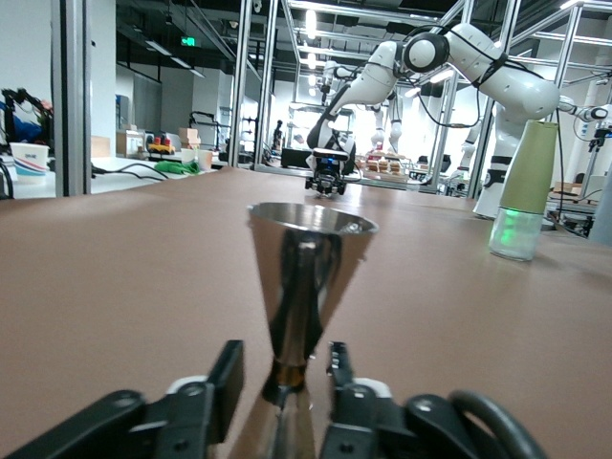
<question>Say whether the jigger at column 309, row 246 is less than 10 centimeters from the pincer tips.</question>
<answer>Yes.</answer>
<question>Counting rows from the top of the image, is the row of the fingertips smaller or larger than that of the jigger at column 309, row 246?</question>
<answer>Larger.</answer>
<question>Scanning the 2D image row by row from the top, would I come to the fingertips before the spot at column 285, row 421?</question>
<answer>Yes.</answer>
